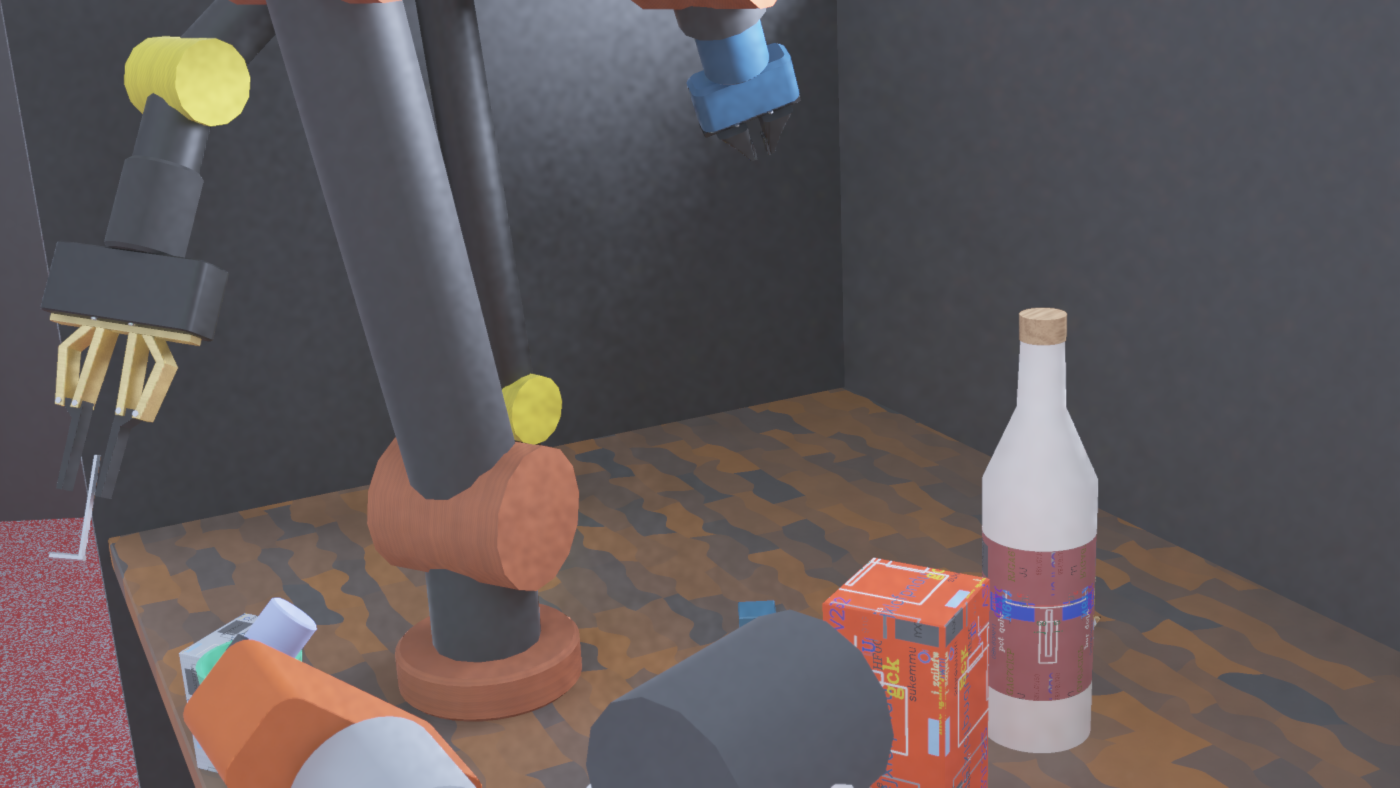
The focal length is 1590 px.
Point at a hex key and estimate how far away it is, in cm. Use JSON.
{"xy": [86, 519], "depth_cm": 117.1}
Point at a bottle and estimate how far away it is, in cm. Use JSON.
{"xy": [1040, 556], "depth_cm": 104.5}
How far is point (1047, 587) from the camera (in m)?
1.051
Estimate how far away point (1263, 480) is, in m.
1.298
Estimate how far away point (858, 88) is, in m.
1.743
